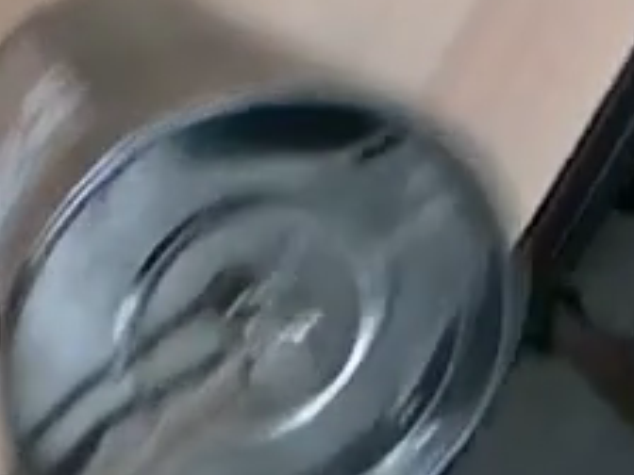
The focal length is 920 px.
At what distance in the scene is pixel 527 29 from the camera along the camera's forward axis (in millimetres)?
244

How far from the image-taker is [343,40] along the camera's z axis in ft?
0.729

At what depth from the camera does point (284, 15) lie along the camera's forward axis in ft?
0.697

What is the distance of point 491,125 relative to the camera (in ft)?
0.828

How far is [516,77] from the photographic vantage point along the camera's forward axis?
24.9 centimetres
